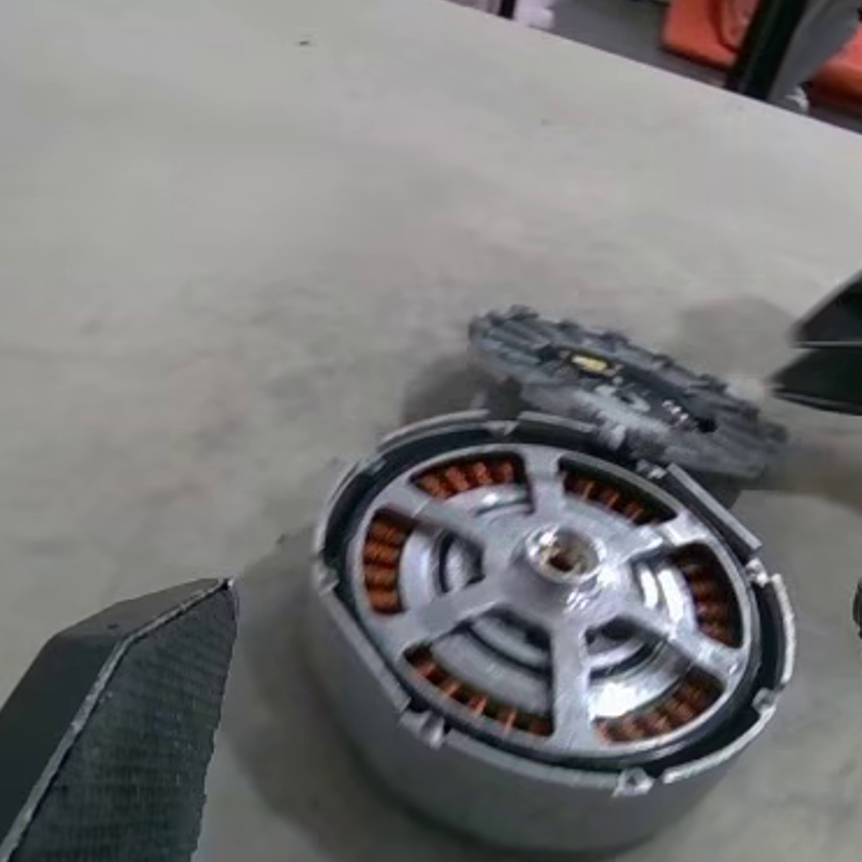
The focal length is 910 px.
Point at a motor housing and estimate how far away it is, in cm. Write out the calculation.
Location: (549, 621)
Endpoints: (365, 463), (695, 780)
Span in pixels = √((695 − 365)² + (780 − 463)²) = 458 px
Physical span ≈ 8.7 cm
Depth = focal length × physical span ÷ span in pixels = 910 × 8.7 ÷ 458 = 17.3 cm
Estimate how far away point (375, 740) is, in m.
0.155
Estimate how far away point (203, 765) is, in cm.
9.2
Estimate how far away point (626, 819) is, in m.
0.150
